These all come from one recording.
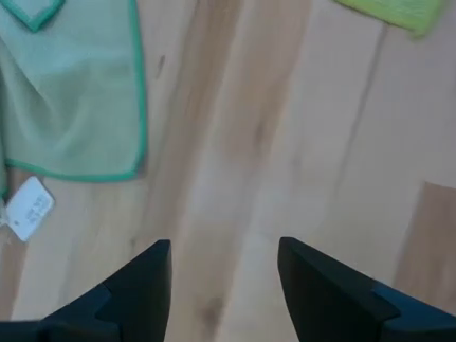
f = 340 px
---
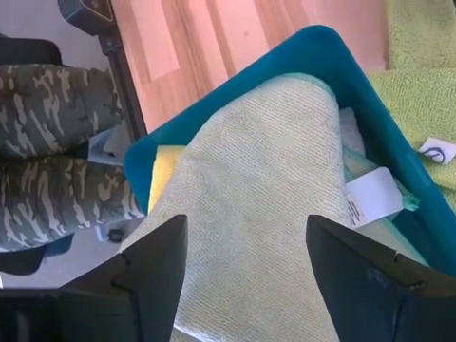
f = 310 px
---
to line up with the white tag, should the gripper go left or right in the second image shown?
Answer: Right
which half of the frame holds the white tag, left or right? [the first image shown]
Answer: Left
